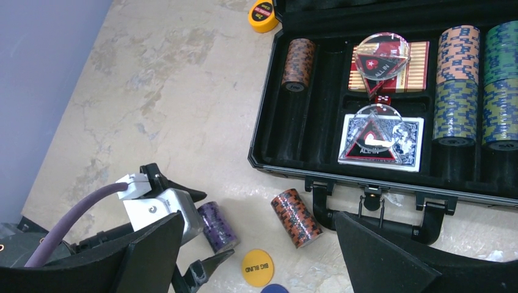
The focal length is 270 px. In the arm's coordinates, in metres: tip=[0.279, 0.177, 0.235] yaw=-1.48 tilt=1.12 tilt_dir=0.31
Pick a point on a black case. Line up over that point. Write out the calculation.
Black case: at (470, 174)
Going straight down, the gripper lands at: (331, 230)
Offset right in the picture ≈ 0.156 m
Offset up in the picture ≈ 0.052 m
Picture right, in the arm's axes = (cos(yaw), sin(yaw)) = (cos(-1.48), sin(-1.48)) = (0.091, -0.996)
Picture up, in the arm's axes = (-sin(yaw), cos(yaw)) = (0.996, 0.091)
Move = offset right × picture right + offset up × picture up = 0.156 × (0.091, -0.996) + 0.052 × (0.996, 0.091) = (0.066, -0.151) m
Target = tip + move = (0.279, 0.177) + (0.066, -0.151) = (0.345, 0.026) m
Length of the move = √(0.066² + (-0.151)²) = 0.165 m
Lined up to begin with (within 0.02 m)? 0.165 ≥ 0.02, so no
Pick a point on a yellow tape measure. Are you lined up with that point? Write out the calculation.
Yellow tape measure: at (263, 21)
Going straight down, the gripper lands at: (331, 230)
Offset right in the picture ≈ -0.078 m
Offset up in the picture ≈ 0.345 m
Picture right, in the arm's axes = (cos(yaw), sin(yaw)) = (cos(-1.48), sin(-1.48)) = (0.091, -0.996)
Picture up, in the arm's axes = (-sin(yaw), cos(yaw)) = (0.996, 0.091)
Move = offset right × picture right + offset up × picture up = -0.078 × (0.091, -0.996) + 0.345 × (0.996, 0.091) = (0.337, 0.109) m
Target = tip + move = (0.279, 0.177) + (0.337, 0.109) = (0.616, 0.286) m
Length of the move = √(0.337² + 0.109²) = 0.354 m
Lined up (within 0.02 m)? 0.354 ≥ 0.02, so no
